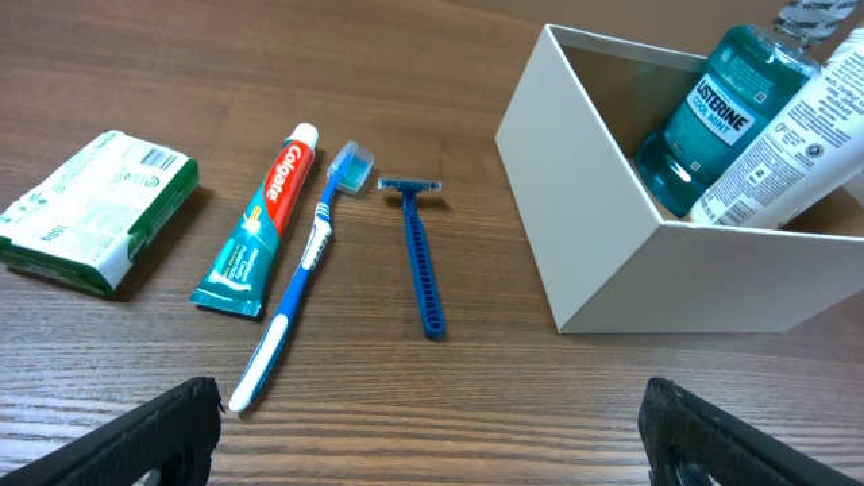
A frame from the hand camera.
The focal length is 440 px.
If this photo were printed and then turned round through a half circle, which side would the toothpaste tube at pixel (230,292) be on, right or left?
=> right
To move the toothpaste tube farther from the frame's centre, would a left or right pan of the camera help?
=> right
